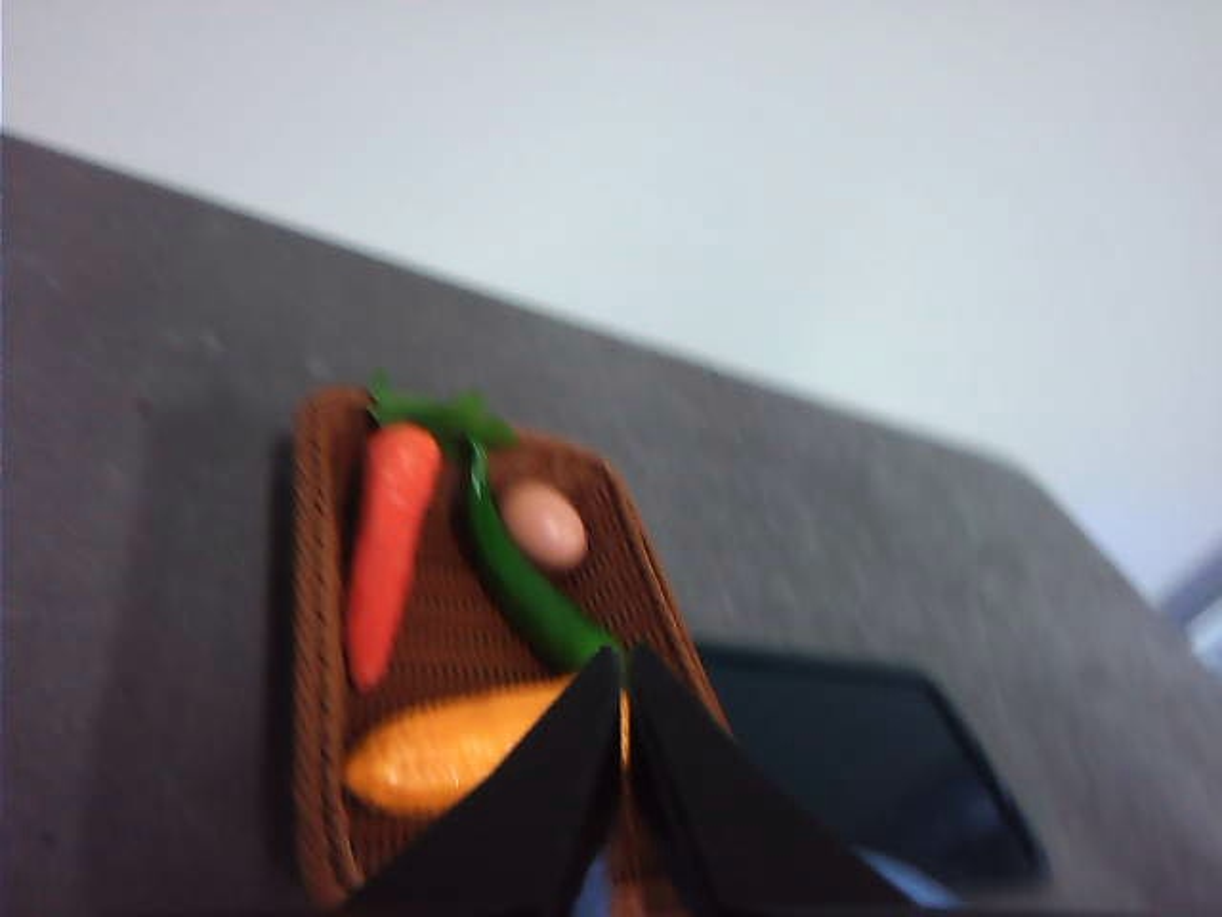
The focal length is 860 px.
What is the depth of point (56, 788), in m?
0.314
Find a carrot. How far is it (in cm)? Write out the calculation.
Location: (386, 545)
Edges: (354, 552), (414, 561)
Apparent size = sqrt((414 - 354)^2 + (561 - 552)^2) = 61 px
Actual size ≈ 2.9 cm
Depth = focal length * actual size / apparent size = 860 * 2.9 / 61 = 40.9 cm
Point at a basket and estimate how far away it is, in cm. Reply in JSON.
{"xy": [327, 633], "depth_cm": 34.3}
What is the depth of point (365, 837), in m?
0.343
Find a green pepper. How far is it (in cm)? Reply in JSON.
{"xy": [520, 575], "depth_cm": 46.7}
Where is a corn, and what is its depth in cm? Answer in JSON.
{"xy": [449, 751], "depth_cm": 33.8}
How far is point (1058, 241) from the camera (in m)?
0.981
